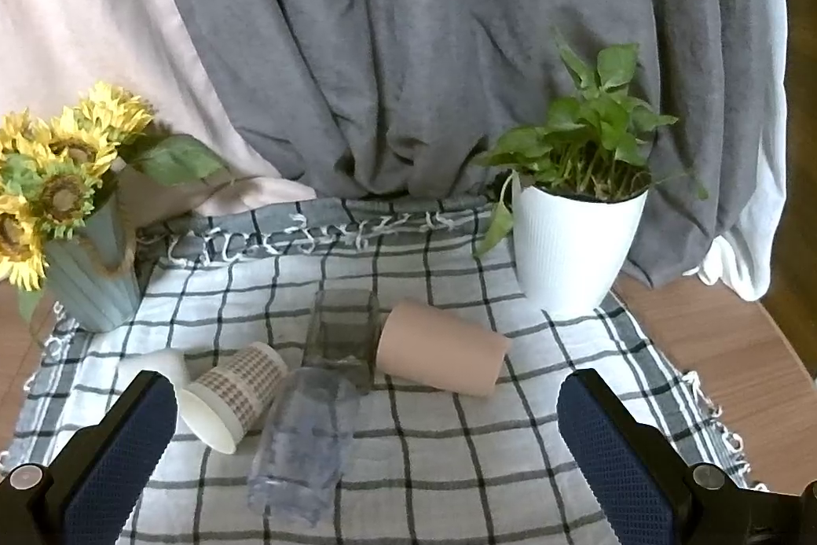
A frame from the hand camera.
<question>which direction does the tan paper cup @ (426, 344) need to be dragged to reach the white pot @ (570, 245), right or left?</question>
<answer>right</answer>
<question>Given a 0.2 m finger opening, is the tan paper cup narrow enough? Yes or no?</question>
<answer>Yes.</answer>
